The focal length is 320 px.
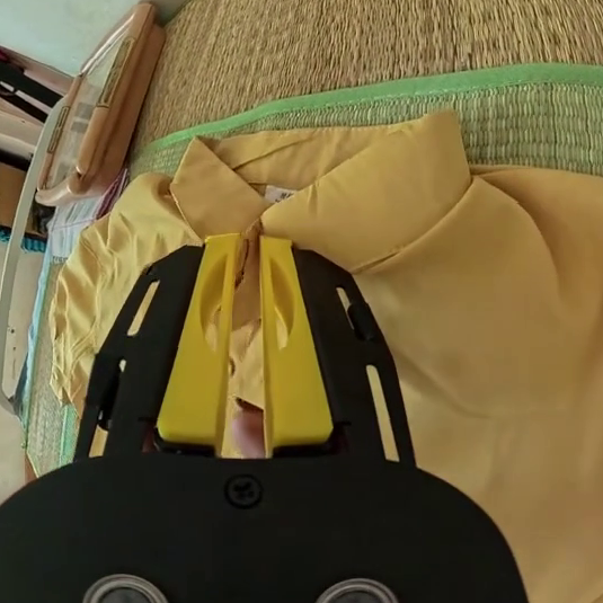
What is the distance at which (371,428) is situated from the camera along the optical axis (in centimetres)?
6.9

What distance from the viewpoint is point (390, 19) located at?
0.427ft

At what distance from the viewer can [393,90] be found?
0.13 meters

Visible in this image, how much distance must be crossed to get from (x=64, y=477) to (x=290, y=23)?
265 mm

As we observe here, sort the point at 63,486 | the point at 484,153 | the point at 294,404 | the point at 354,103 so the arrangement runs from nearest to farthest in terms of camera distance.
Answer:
the point at 63,486 → the point at 294,404 → the point at 484,153 → the point at 354,103

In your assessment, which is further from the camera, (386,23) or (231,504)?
(386,23)

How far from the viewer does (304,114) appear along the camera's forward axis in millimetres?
159

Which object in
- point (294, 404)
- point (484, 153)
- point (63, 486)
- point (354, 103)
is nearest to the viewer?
point (63, 486)

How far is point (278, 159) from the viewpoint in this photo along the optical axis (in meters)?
0.16

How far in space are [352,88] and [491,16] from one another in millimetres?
86

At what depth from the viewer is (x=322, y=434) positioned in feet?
0.22

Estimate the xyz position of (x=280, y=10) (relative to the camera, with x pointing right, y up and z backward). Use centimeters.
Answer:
(-0.7, 21.7, -17.6)

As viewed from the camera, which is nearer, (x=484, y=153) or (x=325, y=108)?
(x=484, y=153)

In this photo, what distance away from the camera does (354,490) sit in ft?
0.17

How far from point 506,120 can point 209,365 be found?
143 millimetres

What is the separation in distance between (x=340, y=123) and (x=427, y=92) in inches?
1.83

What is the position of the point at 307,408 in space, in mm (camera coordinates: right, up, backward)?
(2, -24, -71)

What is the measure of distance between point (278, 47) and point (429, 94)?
4.77 inches

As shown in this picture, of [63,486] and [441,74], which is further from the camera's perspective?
[441,74]

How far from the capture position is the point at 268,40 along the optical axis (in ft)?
0.59

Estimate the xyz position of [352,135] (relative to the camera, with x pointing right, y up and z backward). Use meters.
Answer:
(0.027, 0.078, -0.140)

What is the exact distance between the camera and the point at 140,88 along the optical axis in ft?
0.93

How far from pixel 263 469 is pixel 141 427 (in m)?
0.03
